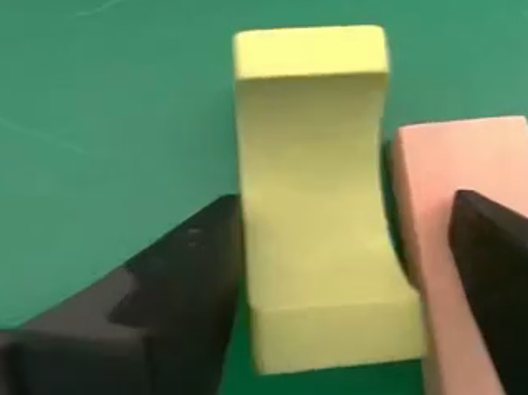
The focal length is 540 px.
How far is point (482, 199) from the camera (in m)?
0.097
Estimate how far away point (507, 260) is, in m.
0.080
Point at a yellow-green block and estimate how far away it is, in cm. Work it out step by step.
Location: (333, 303)
Opposite edges: (304, 29), (341, 365)
Size in pixels = √((341 - 304)² + (365 - 29)²) = 338 px
Physical size ≈ 6.1 cm
Depth = focal length · physical size / size in pixels = 540 · 6.1 / 338 = 9.7 cm
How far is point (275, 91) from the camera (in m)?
0.102
